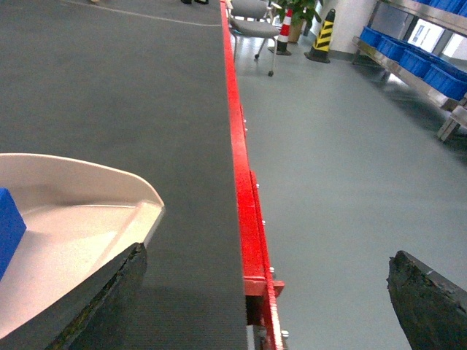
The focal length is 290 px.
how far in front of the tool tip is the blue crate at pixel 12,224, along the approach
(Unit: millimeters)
108 millimeters
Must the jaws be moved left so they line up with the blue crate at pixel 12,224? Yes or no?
yes
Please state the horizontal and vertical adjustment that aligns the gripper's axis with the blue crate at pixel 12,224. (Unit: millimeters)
195 millimeters left, 79 millimeters down
